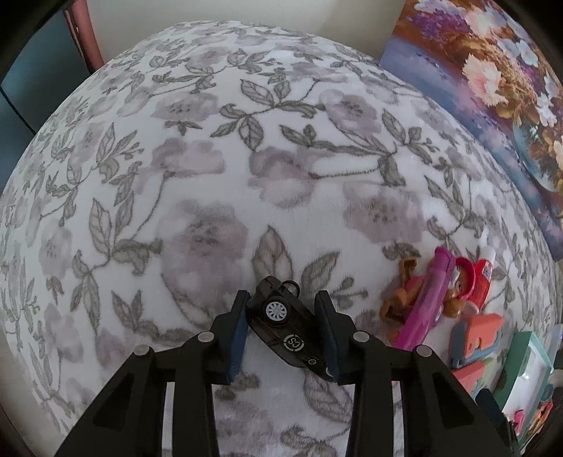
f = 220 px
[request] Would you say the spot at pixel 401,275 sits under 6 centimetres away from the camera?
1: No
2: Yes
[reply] 1
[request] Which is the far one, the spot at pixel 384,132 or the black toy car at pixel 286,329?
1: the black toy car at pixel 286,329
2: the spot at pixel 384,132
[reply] 2
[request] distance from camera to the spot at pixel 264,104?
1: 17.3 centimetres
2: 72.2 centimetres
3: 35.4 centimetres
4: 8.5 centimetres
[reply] 1
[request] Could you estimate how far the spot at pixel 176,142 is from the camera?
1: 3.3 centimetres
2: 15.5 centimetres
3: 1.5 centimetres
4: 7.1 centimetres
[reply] 2
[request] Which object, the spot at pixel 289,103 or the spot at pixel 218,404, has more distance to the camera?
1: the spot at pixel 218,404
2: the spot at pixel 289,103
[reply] 2
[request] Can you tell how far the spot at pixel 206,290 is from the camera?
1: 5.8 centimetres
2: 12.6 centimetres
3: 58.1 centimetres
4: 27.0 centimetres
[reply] 2
